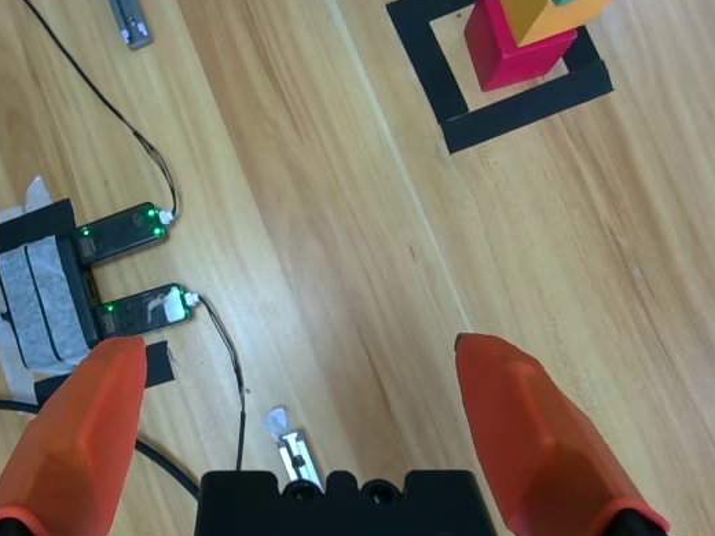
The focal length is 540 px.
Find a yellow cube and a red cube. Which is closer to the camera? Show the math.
Yellow cube: pixel (535, 17), depth ≈ 25.3 cm
Red cube: pixel (502, 63), depth ≈ 29.0 cm
Depths: 25.3 < 29.0
Closer: yellow cube
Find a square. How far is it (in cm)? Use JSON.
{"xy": [585, 84], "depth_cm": 31.6}
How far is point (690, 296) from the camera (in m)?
0.307
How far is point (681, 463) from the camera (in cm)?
30.4
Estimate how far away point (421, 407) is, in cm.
31.7
